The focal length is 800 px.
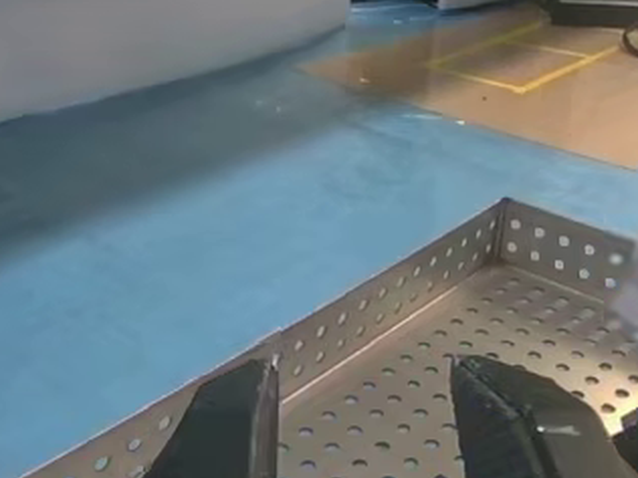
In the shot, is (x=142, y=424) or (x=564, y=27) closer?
(x=142, y=424)

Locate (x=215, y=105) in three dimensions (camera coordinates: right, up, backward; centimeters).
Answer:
(-8.7, 11.0, -67.1)

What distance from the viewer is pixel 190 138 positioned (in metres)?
0.605

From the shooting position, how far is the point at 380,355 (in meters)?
0.365

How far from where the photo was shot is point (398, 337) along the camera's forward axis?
0.378m

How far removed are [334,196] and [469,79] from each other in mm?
292

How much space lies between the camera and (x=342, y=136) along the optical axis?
0.616 metres

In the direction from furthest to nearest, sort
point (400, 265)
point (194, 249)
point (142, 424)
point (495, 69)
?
point (495, 69), point (194, 249), point (400, 265), point (142, 424)

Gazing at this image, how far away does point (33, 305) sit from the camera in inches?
15.46

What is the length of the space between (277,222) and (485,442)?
40.2 centimetres

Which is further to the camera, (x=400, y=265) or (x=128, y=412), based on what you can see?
(x=400, y=265)

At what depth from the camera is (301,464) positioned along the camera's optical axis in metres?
0.302

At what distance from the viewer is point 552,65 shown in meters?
0.800

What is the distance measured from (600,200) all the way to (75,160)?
360 mm

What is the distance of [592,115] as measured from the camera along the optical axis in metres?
0.672

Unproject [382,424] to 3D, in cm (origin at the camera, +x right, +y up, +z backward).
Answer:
(2.6, -7.7, -32.2)

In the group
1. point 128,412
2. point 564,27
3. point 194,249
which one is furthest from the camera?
point 564,27

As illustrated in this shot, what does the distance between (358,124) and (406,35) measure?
0.930 feet

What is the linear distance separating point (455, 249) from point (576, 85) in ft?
1.316

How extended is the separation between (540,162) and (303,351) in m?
0.309

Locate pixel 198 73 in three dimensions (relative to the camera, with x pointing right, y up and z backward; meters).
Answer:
(-0.110, 0.150, -0.735)

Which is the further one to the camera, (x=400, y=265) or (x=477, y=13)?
(x=477, y=13)

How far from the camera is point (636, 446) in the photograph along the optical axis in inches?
8.36
